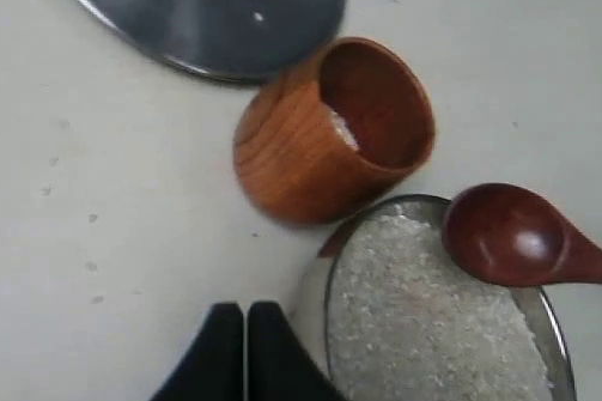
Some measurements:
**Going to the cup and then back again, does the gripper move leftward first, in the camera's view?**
no

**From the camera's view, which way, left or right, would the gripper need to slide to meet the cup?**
right

